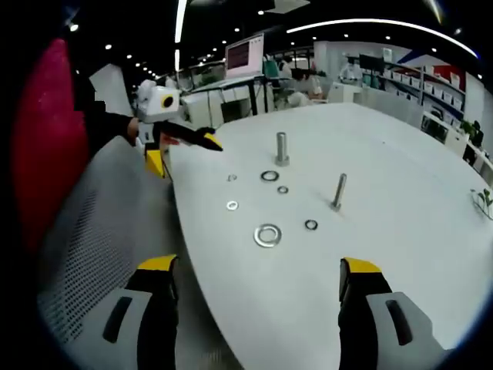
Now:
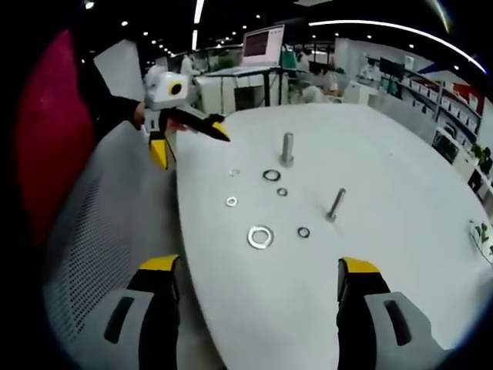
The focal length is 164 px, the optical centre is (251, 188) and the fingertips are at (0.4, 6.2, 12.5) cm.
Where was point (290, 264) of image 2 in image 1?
[301, 258]
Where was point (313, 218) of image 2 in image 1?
[318, 210]
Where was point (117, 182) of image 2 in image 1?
[113, 193]
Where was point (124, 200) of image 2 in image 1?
[121, 210]
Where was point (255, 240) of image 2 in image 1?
[262, 239]
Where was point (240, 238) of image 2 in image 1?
[246, 239]
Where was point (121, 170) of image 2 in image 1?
[117, 183]
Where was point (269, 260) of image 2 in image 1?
[278, 256]
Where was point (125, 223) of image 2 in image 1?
[124, 232]
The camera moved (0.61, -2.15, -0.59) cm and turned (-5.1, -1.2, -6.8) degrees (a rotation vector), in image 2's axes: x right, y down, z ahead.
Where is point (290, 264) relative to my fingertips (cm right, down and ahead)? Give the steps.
Same point in image 1: (301, 258)
Lens distortion: small
Corrected for the turn = (301, 258) rotated by (5.1, 1.2, 6.8) degrees = (295, 247)
Shift in y = 247 - 264 = -17 px
Pixels from centre = 247 - 188 = 59 px
Depth = (focal length * move down - pixels from centre * move ahead) / shift = (164 * (-2.15) - 59 * (-0.59)) / (-17) = (-352.6 - (-34.81)) / (-17) = -317.79 / (-17) = 18.7 cm
Right of the camera ≈ 4.8 cm
Down from the camera ≈ 9.6 cm
From the fingertips = (right, down, depth) - fingertips = (4.8, 9.6, 18.7) - (0.4, 6.2, 12.5) = (4.4, 3.4, 6.2) cm
Would closing now pinch that exact spot? no
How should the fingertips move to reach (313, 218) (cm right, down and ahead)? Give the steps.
Same point in image 1: (318, 210)
Lens distortion: small
Corrected for the turn = (318, 210) rotated by (5.1, 1.2, 6.8) degrees = (319, 203)
Shift in y = 203 - 218 = -15 px
Pixels from centre = 203 - 188 = 15 px
Depth = (focal length * move down - pixels from centre * move ahead) / shift = (164 * (-2.15) - 15 * (-0.59)) / (-15) = (-352.6 - (-8.85)) / (-15) = -343.75 / (-15) = 22.9 cm
Right of the camera ≈ 9.2 cm
Down from the camera ≈ 4.5 cm
From the fingertips = (right, down, depth) - fingertips = (9.2, 4.5, 22.9) - (0.4, 6.2, 12.5) = (8.8, -1.7, 10.4) cm
Would closing now pinch that exact spot? no
